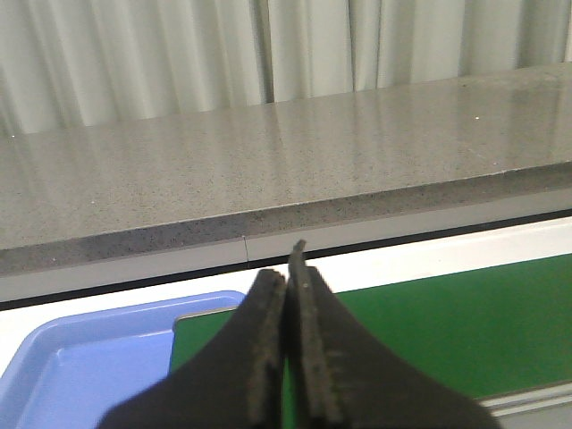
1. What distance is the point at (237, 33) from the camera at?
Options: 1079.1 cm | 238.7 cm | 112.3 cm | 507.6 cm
112.3 cm
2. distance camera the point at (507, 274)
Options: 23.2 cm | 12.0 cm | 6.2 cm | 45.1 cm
45.1 cm
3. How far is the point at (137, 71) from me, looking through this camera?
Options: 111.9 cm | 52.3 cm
111.9 cm
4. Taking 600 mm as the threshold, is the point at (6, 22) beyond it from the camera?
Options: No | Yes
Yes
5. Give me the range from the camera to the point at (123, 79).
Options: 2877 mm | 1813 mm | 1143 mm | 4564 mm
1143 mm
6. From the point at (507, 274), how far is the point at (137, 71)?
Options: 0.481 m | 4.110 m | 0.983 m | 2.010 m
0.983 m
